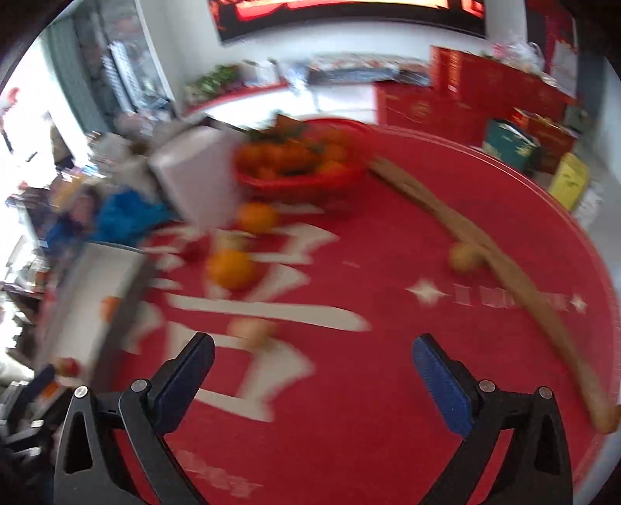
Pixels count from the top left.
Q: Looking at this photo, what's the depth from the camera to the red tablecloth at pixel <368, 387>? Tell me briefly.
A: Roughly 141 mm from the viewpoint.
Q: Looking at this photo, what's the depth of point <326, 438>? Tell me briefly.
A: Roughly 125 mm from the viewpoint.
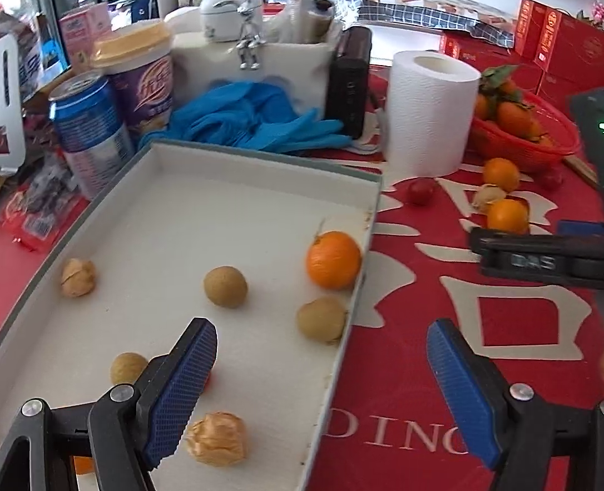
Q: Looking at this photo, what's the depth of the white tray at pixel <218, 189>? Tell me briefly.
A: Roughly 285 mm from the viewpoint.
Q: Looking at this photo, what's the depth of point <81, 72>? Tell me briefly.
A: Roughly 271 mm from the viewpoint.
